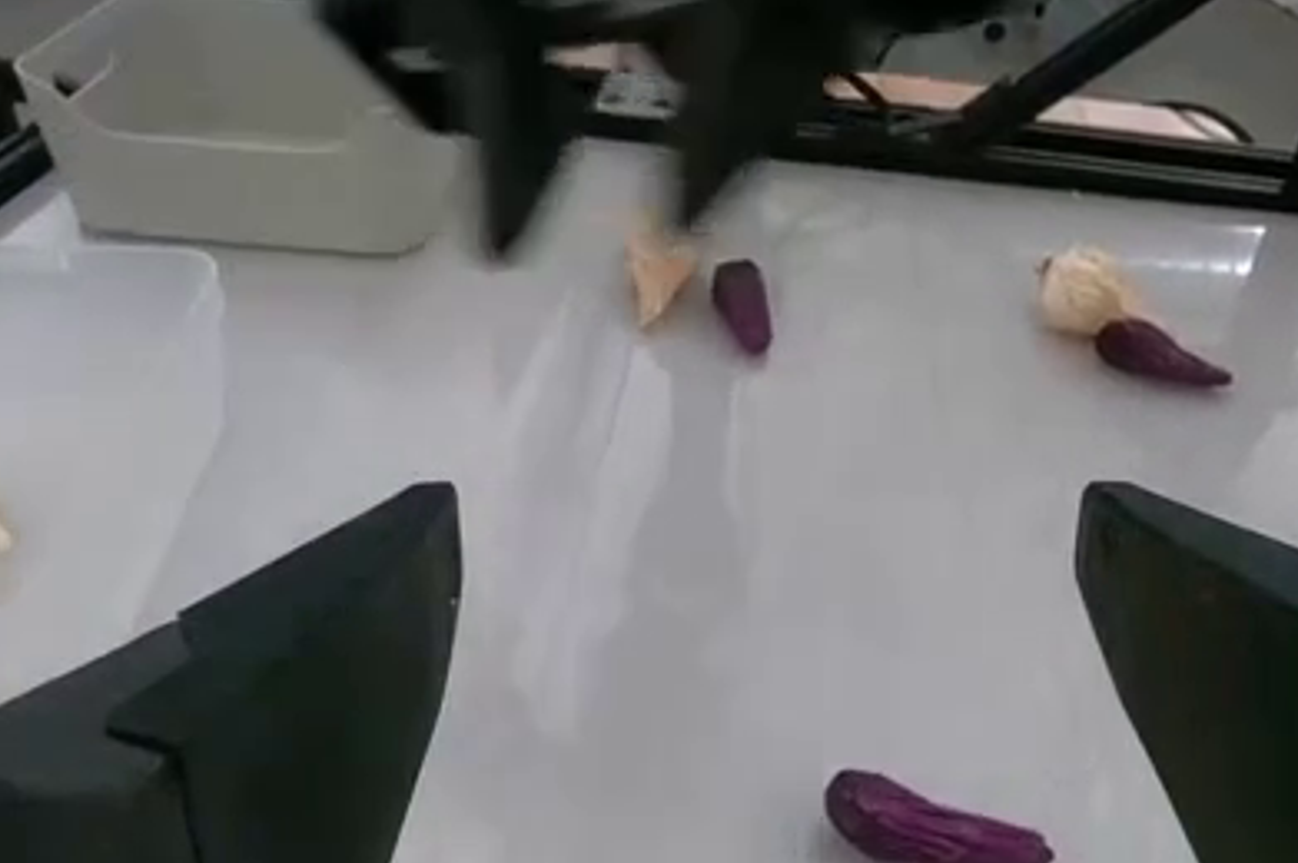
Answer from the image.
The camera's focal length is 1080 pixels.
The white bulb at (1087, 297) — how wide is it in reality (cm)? I'd put it at 4.0 centimeters.
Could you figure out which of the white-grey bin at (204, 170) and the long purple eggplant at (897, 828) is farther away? I'd go with the white-grey bin.
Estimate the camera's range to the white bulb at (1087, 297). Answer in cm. 50.9 centimeters from the camera.
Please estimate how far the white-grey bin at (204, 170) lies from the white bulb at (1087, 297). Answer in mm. ~422 millimeters
